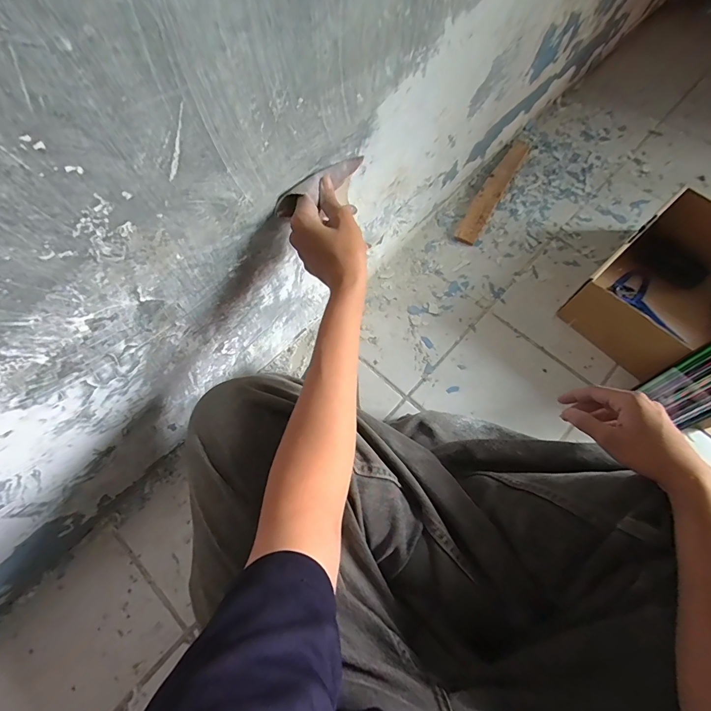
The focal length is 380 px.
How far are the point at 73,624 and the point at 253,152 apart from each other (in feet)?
1.917

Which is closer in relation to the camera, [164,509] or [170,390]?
[170,390]

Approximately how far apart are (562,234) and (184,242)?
0.639 meters

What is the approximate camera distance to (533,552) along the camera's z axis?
359mm

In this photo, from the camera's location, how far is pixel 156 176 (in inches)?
10.14

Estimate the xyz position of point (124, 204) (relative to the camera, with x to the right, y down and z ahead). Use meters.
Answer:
(-0.153, -0.100, 0.254)

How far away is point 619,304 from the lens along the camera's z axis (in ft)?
1.693

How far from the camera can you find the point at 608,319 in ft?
1.772

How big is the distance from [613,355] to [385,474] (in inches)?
16.98

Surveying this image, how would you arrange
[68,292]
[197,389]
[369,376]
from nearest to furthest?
[68,292] → [197,389] → [369,376]

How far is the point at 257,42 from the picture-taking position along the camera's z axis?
24.8cm

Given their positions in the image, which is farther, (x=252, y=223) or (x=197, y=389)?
(x=197, y=389)

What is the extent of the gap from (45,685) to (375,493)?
0.470 metres

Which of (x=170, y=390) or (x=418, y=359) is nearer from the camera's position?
(x=170, y=390)

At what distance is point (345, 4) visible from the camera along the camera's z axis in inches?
10.95

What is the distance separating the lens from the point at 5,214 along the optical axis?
0.679 ft

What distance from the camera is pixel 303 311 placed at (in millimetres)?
564

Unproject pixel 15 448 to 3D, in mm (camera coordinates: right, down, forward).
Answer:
(-288, 78, 323)

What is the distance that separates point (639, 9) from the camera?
81.7cm

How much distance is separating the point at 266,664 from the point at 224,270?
31.7 centimetres

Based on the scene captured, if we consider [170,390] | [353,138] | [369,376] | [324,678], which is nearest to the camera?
[324,678]

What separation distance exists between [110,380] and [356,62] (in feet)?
1.174

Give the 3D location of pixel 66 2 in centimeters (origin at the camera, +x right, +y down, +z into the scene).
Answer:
(-12.9, -15.7, 17.0)
